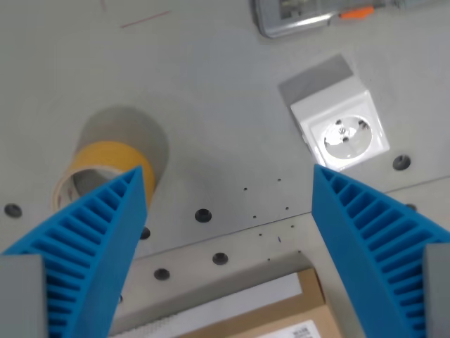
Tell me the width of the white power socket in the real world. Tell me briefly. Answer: roughly 6.3 centimeters
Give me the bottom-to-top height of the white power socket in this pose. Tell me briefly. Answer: I'd say 5.1 centimeters.
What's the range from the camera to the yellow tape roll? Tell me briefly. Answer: 38.3 centimeters, roughly.
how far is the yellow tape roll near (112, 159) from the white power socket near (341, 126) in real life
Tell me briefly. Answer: Somewhere around 20.7 centimeters.
